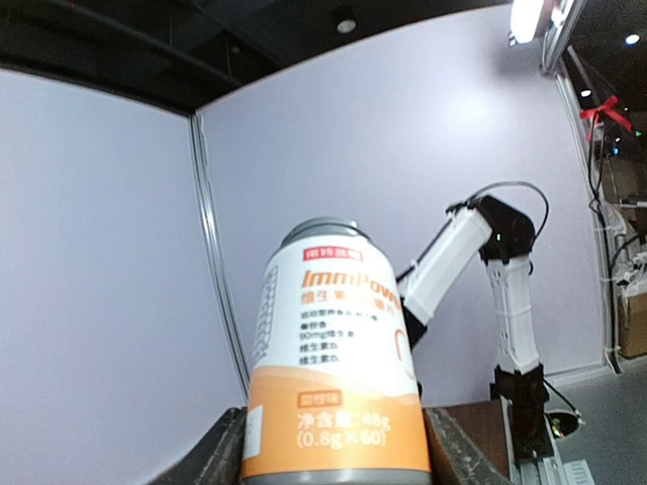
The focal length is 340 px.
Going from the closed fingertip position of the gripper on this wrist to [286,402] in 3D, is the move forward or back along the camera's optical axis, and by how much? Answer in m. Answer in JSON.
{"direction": "back", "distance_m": 0.018}

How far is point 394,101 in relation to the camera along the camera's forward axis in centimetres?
76.8

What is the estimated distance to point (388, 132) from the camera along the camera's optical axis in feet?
2.57

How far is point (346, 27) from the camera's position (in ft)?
6.82

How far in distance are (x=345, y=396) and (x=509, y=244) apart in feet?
1.52

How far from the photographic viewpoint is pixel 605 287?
0.60 meters

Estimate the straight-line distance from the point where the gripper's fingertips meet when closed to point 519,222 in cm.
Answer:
46.9

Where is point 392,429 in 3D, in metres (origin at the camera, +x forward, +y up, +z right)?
(0.071, -0.041, 0.014)

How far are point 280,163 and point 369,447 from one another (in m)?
0.90

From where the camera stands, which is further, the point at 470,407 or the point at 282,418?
the point at 470,407

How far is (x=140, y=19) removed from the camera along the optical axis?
5.964 feet

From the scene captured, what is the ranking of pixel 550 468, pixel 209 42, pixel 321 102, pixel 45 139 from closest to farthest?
pixel 550 468
pixel 45 139
pixel 321 102
pixel 209 42

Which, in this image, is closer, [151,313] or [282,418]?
[282,418]

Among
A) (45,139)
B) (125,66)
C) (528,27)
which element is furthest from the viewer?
(125,66)

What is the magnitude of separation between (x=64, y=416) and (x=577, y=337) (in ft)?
3.69

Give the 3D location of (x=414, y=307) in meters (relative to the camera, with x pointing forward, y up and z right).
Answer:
(0.422, -0.070, 0.105)

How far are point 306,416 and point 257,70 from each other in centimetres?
371.6

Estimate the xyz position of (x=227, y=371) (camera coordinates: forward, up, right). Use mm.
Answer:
(946, -355, -314)

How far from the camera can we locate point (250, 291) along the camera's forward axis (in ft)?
3.22

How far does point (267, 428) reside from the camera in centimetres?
7.3

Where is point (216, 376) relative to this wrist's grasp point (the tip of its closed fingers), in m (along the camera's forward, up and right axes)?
(0.807, -0.303, -0.335)

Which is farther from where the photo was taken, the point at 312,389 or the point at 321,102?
the point at 321,102

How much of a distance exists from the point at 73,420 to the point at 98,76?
278.7cm

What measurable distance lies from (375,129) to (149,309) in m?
0.71

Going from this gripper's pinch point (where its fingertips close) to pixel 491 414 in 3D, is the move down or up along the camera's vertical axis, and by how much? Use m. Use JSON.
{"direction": "down", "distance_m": 0.287}

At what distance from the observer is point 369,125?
800 millimetres

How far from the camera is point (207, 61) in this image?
257.7 centimetres
